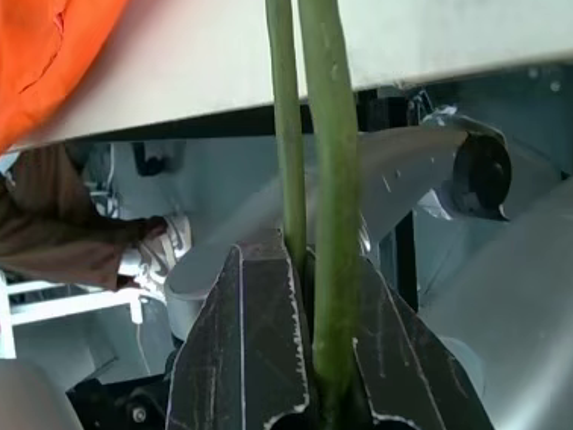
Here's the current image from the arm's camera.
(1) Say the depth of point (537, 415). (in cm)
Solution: Somewhere near 29.3 centimetres.
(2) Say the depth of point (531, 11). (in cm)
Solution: Somewhere near 14.0 centimetres.
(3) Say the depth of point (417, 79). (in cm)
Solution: Somewhere near 16.8 centimetres.
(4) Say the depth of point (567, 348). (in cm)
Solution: Somewhere near 30.8 centimetres.
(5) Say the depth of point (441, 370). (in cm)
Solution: Somewhere near 6.5 centimetres.
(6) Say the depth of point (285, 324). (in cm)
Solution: Somewhere near 6.7 centimetres.
